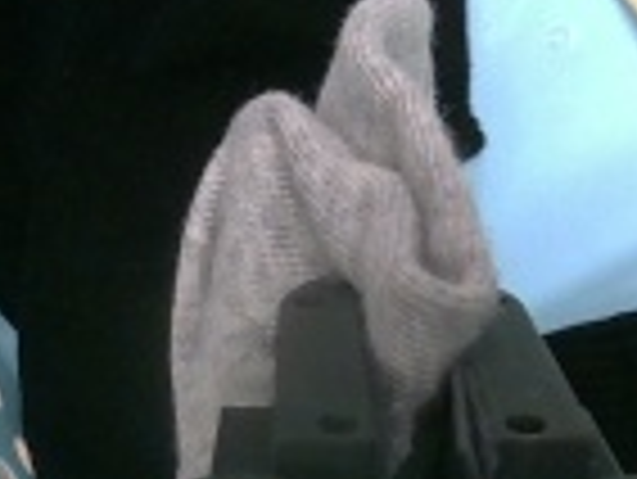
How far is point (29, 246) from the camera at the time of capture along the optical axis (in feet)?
0.592

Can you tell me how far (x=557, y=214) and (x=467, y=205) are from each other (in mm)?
118

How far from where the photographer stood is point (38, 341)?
0.177 meters

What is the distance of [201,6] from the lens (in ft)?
0.599

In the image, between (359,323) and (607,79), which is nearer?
(359,323)

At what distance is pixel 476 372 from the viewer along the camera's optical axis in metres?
0.089

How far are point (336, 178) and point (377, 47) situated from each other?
1.6 centimetres

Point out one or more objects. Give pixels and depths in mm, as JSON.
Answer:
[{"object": "bunched grey sock", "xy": [336, 183], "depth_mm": 104}, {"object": "black sock", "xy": [173, 2], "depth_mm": 182}]

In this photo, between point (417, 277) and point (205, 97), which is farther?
point (205, 97)

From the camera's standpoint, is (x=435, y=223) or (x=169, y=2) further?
(x=169, y=2)

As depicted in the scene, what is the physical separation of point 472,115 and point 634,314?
5.5cm

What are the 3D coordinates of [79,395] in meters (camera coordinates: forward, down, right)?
(0.174, 0.028, -0.043)

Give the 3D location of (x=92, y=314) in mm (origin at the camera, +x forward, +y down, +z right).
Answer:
(178, 14, -41)

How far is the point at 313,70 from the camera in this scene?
0.622 feet

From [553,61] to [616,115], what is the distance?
0.018 meters

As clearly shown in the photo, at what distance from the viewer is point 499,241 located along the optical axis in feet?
0.686

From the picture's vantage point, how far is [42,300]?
0.178 m

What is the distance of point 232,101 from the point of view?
0.189m
